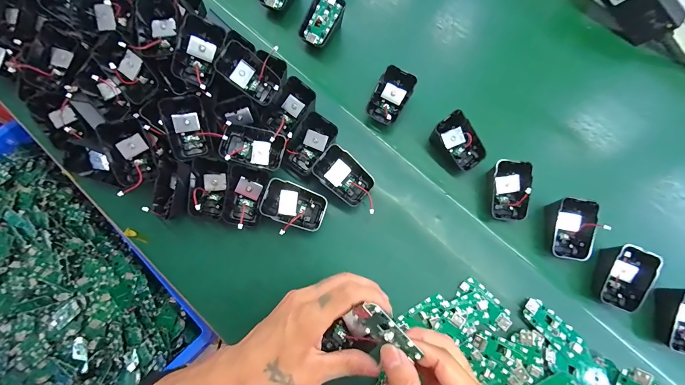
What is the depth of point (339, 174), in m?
0.342
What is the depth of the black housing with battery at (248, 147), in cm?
35.0
